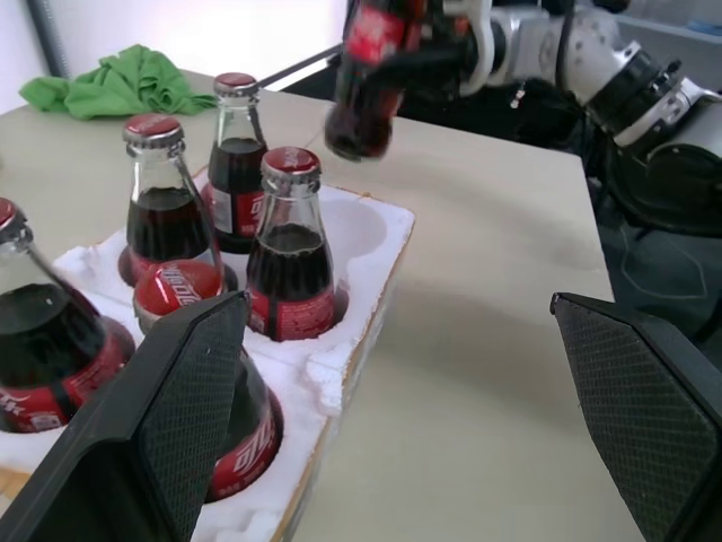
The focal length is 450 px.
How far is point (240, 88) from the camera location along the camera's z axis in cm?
28.1

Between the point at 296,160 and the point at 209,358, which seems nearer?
the point at 209,358

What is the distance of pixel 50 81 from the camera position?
1.984 ft

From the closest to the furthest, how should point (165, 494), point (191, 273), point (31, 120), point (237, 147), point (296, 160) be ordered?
point (165, 494)
point (191, 273)
point (296, 160)
point (237, 147)
point (31, 120)

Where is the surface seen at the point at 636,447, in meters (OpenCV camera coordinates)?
(0.045, 0.029, 0.072)

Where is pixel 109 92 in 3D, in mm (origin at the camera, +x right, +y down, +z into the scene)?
(-360, -259, 635)

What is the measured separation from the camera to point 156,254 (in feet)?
0.827

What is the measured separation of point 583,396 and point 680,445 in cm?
2.8

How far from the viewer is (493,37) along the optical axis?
0.309 meters

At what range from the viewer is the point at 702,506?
2.39 inches

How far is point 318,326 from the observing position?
0.254m

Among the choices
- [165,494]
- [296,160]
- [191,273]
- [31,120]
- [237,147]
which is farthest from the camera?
[31,120]

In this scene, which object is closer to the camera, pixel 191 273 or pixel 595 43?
pixel 191 273

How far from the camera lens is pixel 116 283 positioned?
0.267 m

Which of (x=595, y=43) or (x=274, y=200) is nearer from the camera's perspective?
(x=274, y=200)

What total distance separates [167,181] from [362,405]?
203 millimetres

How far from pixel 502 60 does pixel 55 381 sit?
0.338m

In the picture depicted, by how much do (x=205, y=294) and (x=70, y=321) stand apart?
0.273ft

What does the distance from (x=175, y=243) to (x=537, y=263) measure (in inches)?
14.77

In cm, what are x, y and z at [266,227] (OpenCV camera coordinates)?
(-4.8, -2.3, 22.9)

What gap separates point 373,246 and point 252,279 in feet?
0.350

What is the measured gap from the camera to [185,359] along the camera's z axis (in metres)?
0.069

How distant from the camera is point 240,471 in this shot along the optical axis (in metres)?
0.186
